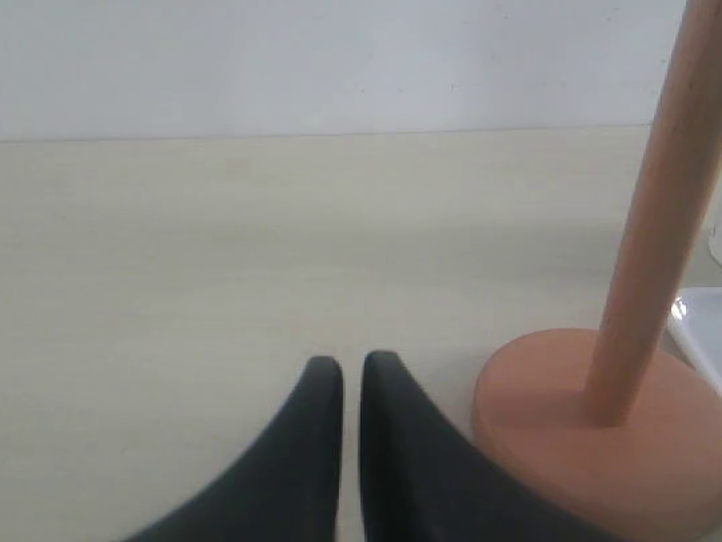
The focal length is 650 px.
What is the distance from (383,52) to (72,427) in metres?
0.432

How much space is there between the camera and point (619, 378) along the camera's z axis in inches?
12.30

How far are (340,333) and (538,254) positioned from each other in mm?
170

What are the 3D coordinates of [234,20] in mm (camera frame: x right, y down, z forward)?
(-115, -228, 594)

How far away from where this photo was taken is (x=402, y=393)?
0.326ft

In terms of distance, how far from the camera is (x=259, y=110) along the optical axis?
0.646 metres

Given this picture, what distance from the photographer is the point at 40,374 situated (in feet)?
1.262

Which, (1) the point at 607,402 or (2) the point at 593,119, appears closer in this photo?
(1) the point at 607,402

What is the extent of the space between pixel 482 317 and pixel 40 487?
0.880ft

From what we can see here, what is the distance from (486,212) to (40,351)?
342 mm

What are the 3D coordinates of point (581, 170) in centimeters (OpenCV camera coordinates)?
(20.1, -9.2, 60.4)

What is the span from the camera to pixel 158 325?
1.383 feet

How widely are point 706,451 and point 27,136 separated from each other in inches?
25.00

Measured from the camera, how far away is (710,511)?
297 millimetres

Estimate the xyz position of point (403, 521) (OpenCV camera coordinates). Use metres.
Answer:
(0.004, 0.025, 0.067)

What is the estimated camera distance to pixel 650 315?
0.950ft

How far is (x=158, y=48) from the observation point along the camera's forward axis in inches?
23.86

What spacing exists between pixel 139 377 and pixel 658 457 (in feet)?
0.910

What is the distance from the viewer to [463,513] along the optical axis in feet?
0.220

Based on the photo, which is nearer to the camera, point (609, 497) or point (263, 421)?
point (609, 497)

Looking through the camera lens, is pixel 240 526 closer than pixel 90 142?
Yes

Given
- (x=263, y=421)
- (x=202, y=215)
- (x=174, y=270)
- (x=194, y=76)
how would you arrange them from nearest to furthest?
(x=263, y=421), (x=174, y=270), (x=202, y=215), (x=194, y=76)

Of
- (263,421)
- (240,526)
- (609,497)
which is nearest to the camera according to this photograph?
(240,526)
